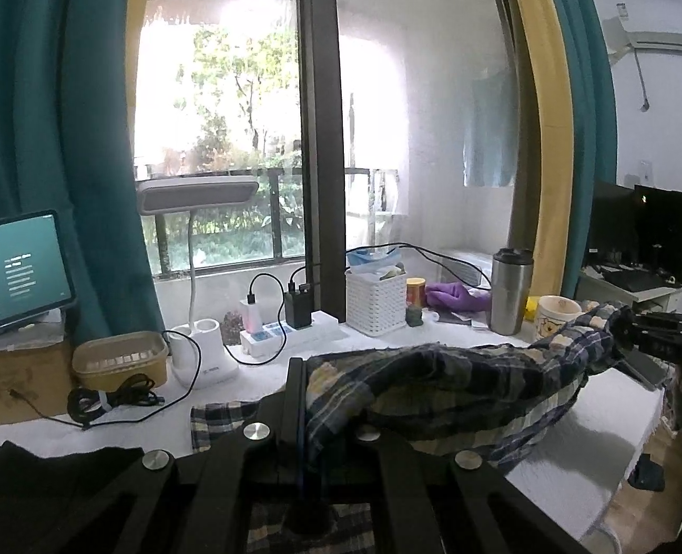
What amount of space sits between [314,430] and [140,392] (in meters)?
0.425

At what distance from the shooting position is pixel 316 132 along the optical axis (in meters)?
0.626

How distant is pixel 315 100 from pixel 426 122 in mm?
421

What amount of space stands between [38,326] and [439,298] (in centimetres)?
72.7

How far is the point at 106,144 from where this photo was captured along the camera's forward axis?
1.158ft

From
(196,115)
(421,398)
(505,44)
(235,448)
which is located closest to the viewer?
(235,448)

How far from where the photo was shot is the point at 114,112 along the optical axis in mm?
339

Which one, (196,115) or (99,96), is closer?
(99,96)

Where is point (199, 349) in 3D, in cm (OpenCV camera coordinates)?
(-20.8, 10.7, 43.4)

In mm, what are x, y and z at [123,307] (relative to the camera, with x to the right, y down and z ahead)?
(-356, 49, 442)

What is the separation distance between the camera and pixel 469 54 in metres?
0.803

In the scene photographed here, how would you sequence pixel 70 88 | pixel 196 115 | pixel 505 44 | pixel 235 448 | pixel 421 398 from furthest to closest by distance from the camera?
pixel 505 44 → pixel 196 115 → pixel 70 88 → pixel 421 398 → pixel 235 448

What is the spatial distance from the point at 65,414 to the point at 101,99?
47.1 centimetres

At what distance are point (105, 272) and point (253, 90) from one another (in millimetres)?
505

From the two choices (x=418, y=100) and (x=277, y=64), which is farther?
(x=418, y=100)

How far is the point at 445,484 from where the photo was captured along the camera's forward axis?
0.063 m

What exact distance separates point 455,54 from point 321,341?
0.964 meters

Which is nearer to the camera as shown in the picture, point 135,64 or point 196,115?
point 135,64

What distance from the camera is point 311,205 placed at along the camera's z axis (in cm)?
64.5

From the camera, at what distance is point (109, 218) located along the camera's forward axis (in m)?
0.393

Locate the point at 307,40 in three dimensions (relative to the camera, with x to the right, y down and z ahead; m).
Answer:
(-0.063, -0.559, 0.611)

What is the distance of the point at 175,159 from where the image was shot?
0.589 m

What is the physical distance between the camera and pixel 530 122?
69.4 cm
